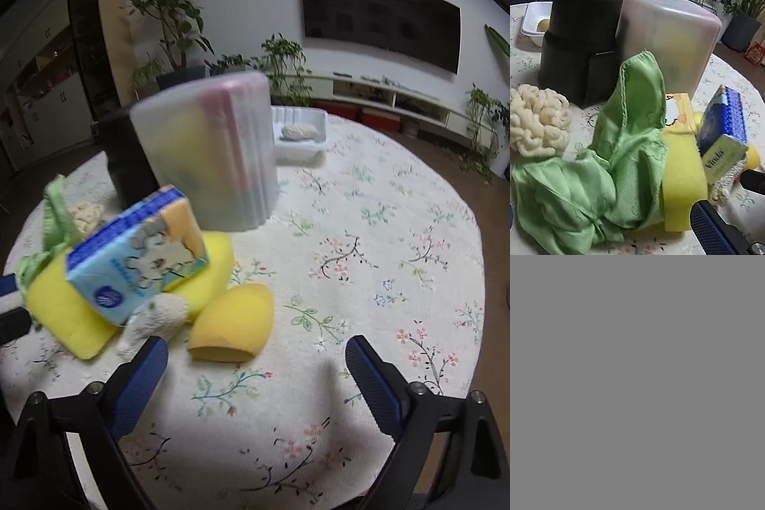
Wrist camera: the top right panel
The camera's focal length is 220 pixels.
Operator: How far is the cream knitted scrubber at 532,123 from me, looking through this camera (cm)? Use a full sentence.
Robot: In camera coordinates, the cream knitted scrubber at 532,123 has a depth of 14.9 centimeters.
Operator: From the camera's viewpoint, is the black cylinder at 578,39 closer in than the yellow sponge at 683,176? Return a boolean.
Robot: false
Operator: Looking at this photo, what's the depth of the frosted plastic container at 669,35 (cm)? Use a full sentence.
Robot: The frosted plastic container at 669,35 is at a depth of 19.4 centimeters.
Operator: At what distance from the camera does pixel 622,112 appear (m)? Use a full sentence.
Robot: Seen from the camera, pixel 622,112 lies at a depth of 0.121 meters.
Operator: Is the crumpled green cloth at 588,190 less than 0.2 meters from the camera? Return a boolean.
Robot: true
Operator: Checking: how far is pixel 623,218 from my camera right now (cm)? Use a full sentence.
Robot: Pixel 623,218 appears at a camera distance of 11.3 centimeters.
